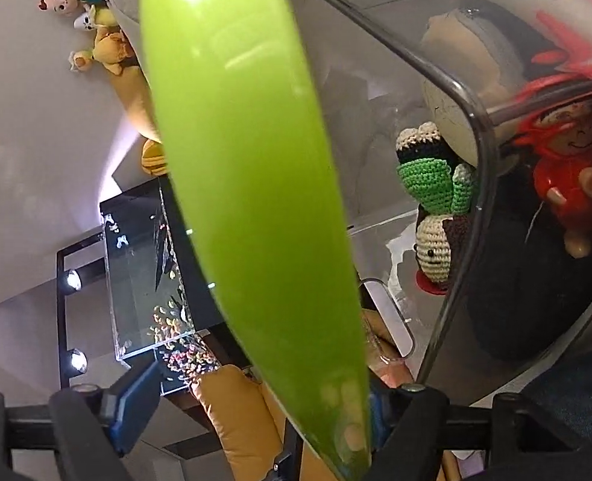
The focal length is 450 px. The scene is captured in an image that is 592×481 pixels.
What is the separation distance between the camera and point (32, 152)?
179.5 cm

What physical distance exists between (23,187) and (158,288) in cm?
88.7

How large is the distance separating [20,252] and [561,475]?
264.5 centimetres

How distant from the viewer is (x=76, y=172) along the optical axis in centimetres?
196.1

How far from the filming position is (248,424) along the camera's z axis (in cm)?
146.5

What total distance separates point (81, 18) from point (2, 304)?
6.657 ft

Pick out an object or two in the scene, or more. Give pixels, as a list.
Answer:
- smoky clear storage box (516, 56)
- red doll (577, 171)
- green crocheted doll (432, 195)
- glass fish tank (149, 292)

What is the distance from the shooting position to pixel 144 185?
2.14 metres

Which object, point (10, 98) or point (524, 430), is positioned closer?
point (524, 430)

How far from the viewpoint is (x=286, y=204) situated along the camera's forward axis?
7.0 centimetres

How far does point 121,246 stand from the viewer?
2.01 metres

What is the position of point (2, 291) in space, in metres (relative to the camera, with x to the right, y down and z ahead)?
(-1.799, 0.297, 2.334)

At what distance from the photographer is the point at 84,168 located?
1963mm

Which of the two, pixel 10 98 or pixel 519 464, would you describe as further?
pixel 10 98

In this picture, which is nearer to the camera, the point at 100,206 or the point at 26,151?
the point at 26,151

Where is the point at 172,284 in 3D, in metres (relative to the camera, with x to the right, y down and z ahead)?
(-0.517, 0.184, 1.833)

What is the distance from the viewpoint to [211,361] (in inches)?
68.20

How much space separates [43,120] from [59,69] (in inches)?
10.49
